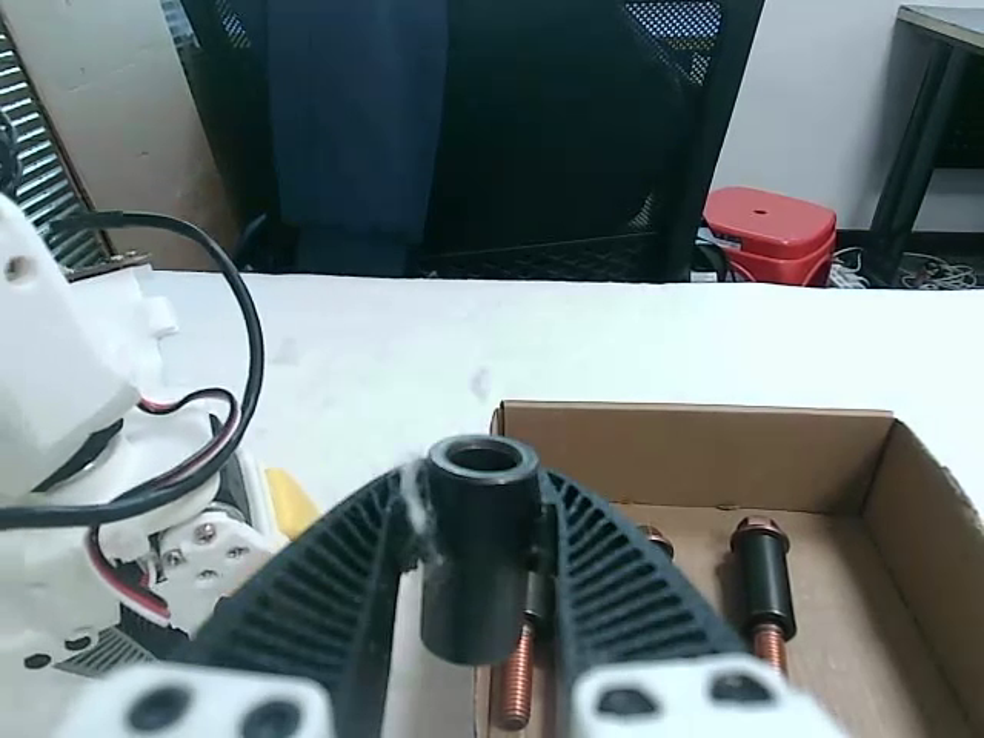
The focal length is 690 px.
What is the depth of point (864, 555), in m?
0.253
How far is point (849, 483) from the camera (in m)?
0.261
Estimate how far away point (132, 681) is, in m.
0.074
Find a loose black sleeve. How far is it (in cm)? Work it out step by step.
Location: (478, 574)
Opposite edges: (426, 550), (535, 550)
Size in pixels = 535 - 426 = 109 px
Actual size: about 1.9 cm
Distance from the camera = focal length * actual size / size in pixels = 690 * 1.9 / 109 = 12.0 cm
